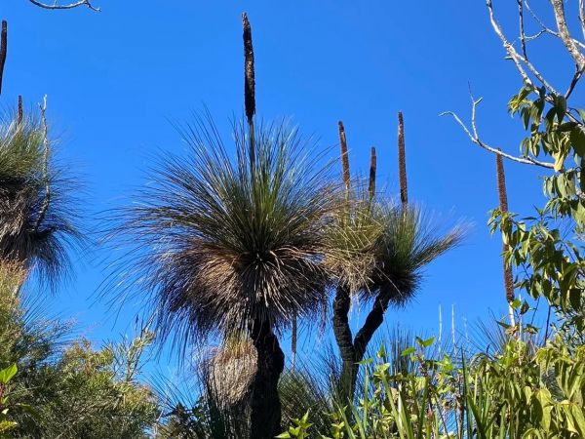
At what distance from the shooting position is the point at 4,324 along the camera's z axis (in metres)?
5.62

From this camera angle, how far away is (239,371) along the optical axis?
752 cm

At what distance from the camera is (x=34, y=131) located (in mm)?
9375

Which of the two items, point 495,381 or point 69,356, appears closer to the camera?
point 495,381

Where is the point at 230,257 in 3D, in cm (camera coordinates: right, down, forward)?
(-45, 27, 546)

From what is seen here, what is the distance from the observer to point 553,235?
2936 millimetres

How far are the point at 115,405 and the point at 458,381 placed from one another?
355cm

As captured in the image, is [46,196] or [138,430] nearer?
[138,430]

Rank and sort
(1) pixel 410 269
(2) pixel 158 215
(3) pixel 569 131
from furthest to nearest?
(1) pixel 410 269
(2) pixel 158 215
(3) pixel 569 131

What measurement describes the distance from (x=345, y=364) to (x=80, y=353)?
7.50 feet

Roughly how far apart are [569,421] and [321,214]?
3.48 meters

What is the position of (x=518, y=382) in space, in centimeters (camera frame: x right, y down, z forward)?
(81, 59, 274)

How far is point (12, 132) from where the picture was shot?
9117 mm

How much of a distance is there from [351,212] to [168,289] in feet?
5.21

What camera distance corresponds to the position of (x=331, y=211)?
5773 mm

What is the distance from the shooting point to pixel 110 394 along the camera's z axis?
240 inches

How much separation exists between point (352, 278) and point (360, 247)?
0.89 m

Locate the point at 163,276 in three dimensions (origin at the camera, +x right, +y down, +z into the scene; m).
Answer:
(-0.95, 0.42, 5.61)

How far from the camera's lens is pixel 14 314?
5828mm

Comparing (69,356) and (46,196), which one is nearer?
(69,356)

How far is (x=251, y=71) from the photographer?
271 inches

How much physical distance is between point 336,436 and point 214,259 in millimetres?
2613

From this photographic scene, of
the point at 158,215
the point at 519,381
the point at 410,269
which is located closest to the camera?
the point at 519,381
